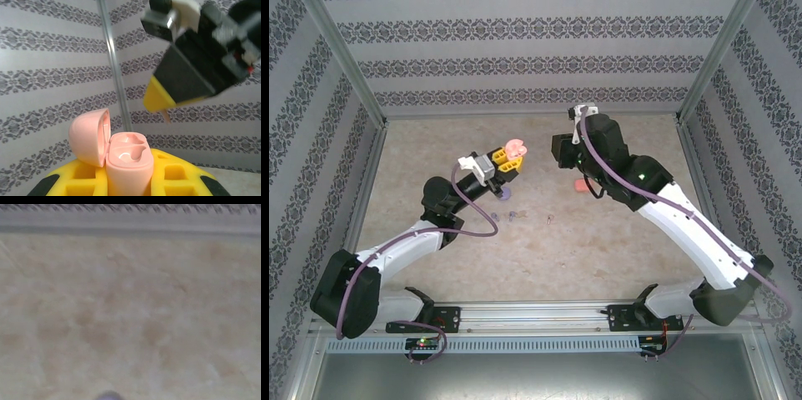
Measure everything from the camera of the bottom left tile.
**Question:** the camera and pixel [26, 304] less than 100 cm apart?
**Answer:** yes

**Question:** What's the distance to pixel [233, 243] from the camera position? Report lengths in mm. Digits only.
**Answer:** 606

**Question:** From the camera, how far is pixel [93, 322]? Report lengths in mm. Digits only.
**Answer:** 582

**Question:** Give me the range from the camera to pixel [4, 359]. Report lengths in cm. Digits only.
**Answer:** 58.6

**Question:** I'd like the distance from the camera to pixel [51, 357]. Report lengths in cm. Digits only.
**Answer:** 56.3

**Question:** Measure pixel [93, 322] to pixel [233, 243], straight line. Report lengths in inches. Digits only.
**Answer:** 11.6

